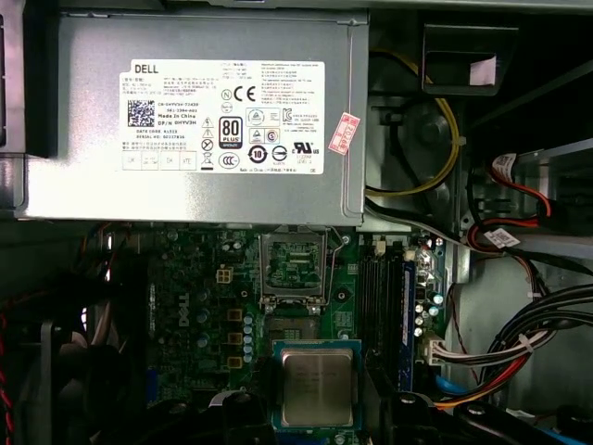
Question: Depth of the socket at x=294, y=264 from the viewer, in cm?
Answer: approx. 28.2 centimeters

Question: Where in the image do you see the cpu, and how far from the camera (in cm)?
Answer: x=317, y=384, 15.0 centimeters

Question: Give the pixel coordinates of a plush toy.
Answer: I can't spot any plush toy.

